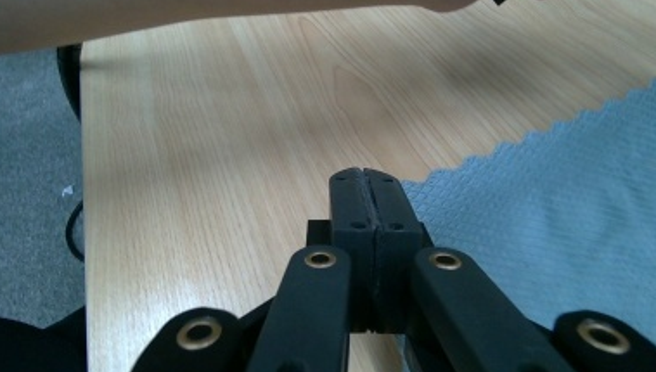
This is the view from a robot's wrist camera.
Which is closer: point x=77, y=184, point x=267, y=250? point x=267, y=250
Judge whether the cloth seen at x=587, y=180 lies more than 20 inches away from the camera. Return a boolean. false
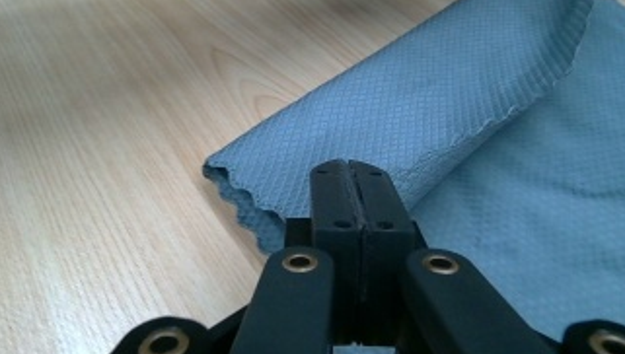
Which is closer: point x=220, y=263, point x=226, y=144? point x=220, y=263
Judge whether point x=53, y=37 lies more than 20 inches away from the camera. Return a boolean. false
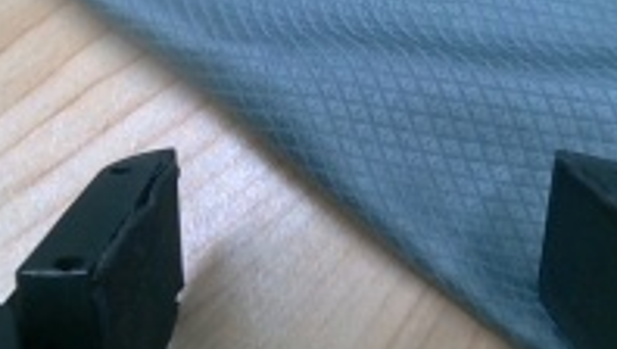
Which is closer: point x=260, y=10, point x=416, y=300? point x=416, y=300
Judge whether point x=20, y=1 lies more than 3 inches away from the camera. Return a boolean. true
